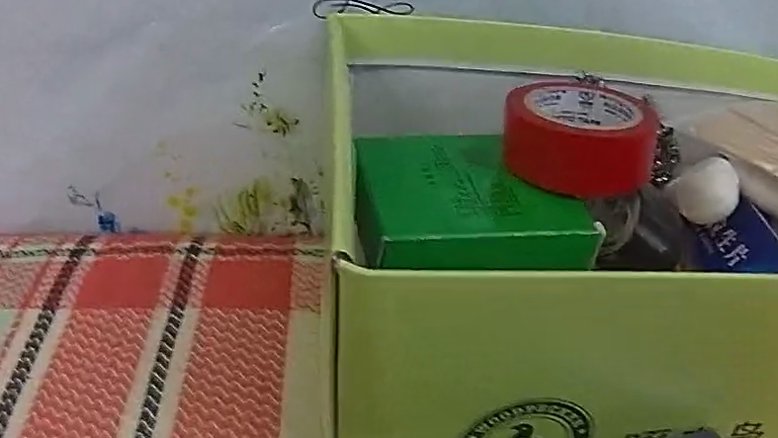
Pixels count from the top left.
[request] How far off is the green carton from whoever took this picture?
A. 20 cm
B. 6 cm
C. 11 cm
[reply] A
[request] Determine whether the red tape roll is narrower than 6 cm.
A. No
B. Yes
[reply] B
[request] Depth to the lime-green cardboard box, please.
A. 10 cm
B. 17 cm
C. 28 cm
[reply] B
